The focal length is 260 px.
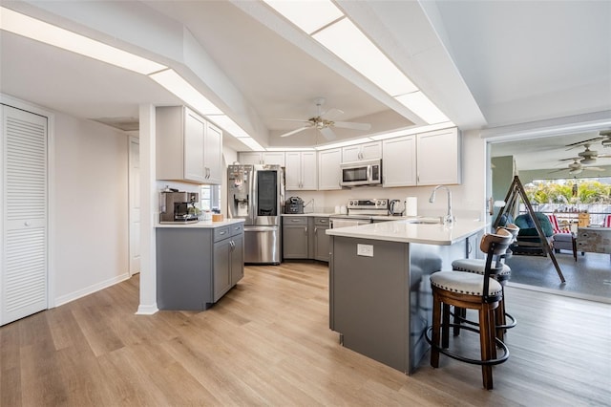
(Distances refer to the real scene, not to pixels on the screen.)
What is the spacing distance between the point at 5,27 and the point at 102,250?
9.30 feet

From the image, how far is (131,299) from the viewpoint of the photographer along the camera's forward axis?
124 inches

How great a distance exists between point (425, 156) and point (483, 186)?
0.90m

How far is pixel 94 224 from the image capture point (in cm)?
350

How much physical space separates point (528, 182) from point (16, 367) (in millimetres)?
5670

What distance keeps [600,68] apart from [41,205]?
20.3 feet

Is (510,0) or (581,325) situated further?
(581,325)

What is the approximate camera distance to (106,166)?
3.66m

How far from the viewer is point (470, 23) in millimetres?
2150

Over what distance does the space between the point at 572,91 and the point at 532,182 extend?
1.17 m

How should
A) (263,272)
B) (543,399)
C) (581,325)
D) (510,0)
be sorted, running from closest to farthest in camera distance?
1. (543,399)
2. (510,0)
3. (581,325)
4. (263,272)

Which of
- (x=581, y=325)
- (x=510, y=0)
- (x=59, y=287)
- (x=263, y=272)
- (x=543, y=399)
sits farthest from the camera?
(x=263, y=272)

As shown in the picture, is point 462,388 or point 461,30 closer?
point 462,388

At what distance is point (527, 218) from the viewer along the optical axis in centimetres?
371

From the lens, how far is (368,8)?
148 cm

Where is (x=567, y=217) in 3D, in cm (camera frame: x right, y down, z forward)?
(345, 18, 346)

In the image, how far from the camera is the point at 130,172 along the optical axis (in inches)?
160

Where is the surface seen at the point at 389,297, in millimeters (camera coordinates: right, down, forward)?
(580, 645, 1805)

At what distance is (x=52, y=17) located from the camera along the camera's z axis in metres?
1.45

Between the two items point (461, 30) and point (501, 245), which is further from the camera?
point (461, 30)

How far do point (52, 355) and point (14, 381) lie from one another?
0.30 m

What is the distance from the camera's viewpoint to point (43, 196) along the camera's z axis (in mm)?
2895

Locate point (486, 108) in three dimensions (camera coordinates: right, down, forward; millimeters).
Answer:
(2526, -1326, 3672)
